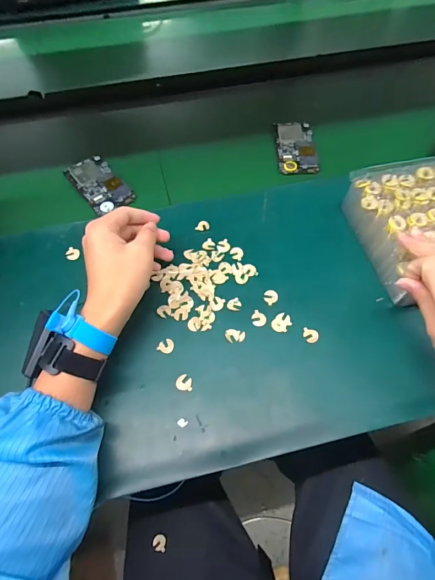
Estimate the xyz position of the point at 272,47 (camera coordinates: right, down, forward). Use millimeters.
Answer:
(156, -694, 987)

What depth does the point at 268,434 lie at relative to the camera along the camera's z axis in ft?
1.211

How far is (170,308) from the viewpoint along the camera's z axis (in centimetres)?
44.1

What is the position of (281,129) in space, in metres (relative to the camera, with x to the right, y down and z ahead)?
(0.114, -0.285, 0.615)

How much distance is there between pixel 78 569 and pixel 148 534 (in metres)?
0.344

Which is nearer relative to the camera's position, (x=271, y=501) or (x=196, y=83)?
(x=196, y=83)

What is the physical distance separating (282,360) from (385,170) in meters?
0.297

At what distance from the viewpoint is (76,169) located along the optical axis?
1.874 ft

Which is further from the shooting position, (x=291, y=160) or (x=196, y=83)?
(x=196, y=83)

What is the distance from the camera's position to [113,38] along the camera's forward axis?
0.930m

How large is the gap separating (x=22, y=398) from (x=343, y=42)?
1.162 m

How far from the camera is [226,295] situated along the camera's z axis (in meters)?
0.449

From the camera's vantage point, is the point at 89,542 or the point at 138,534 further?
the point at 89,542

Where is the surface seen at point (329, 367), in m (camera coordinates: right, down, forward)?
(0.129, 0.090, 0.400)

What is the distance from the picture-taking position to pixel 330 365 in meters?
0.401

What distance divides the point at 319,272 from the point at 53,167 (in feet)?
1.915

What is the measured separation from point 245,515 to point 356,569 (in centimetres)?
61.6

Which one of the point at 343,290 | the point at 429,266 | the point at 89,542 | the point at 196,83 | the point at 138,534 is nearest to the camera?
the point at 429,266

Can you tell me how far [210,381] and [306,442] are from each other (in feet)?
0.397

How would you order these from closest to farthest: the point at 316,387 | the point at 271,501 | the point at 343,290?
1. the point at 316,387
2. the point at 343,290
3. the point at 271,501

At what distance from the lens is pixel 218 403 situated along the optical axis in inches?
15.23

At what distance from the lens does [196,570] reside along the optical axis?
451 mm

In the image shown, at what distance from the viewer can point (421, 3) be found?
894mm
